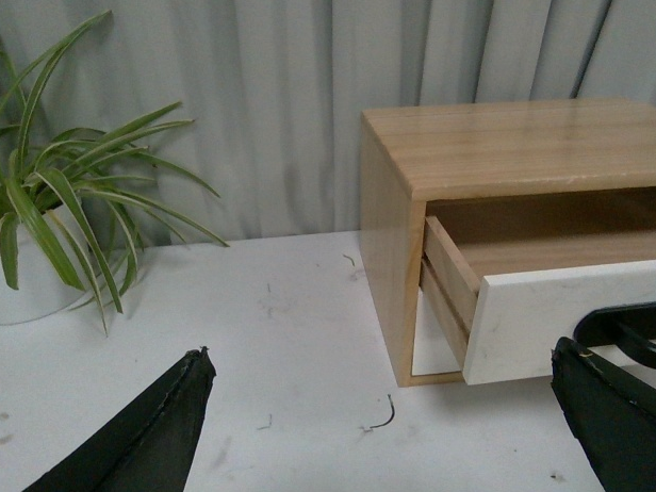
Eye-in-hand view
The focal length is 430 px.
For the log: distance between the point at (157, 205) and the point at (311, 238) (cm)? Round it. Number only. 23
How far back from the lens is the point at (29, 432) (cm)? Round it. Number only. 38
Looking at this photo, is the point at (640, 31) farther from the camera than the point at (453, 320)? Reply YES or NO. YES
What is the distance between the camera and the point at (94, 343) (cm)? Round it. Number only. 48
